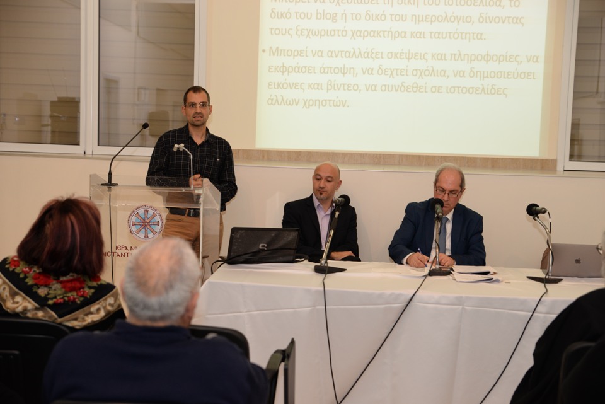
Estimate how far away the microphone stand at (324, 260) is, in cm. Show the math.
Edge pixels: (339, 205), (318, 273)
Physical span across the view ~ 38.0 cm
Span in the image = sqrt((339 - 318)**2 + (273 - 205)**2) = 71 px
Focal length ~ 970 px
Depth = focal length * physical span / span in the image = 970 * 38.0 / 71 = 519.2 cm
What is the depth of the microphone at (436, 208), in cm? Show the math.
Edge pixels: (437, 198), (437, 219)
Physical span across the view ~ 11.5 cm
Span in the image = 219 - 198 = 21 px
Depth = focal length * physical span / span in the image = 970 * 11.5 / 21 = 531.2 cm
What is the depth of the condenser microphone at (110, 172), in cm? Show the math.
Edge pixels: (142, 123), (107, 186)
Physical span across the view ~ 39.2 cm
Span in the image = sqrt((142 - 107)**2 + (186 - 123)**2) = 72 px
Depth = focal length * physical span / span in the image = 970 * 39.2 / 72 = 528.1 cm
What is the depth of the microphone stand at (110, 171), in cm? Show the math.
Edge pixels: (144, 122), (108, 186)
Physical span across the view ~ 40.0 cm
Span in the image = sqrt((144 - 108)**2 + (186 - 122)**2) = 73 px
Depth = focal length * physical span / span in the image = 970 * 40.0 / 73 = 531.5 cm
